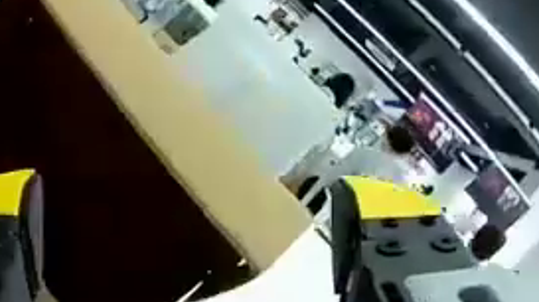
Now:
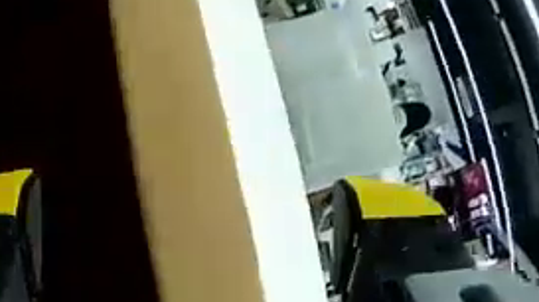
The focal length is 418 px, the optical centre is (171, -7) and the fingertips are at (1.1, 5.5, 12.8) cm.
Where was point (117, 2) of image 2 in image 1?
[66, 20]
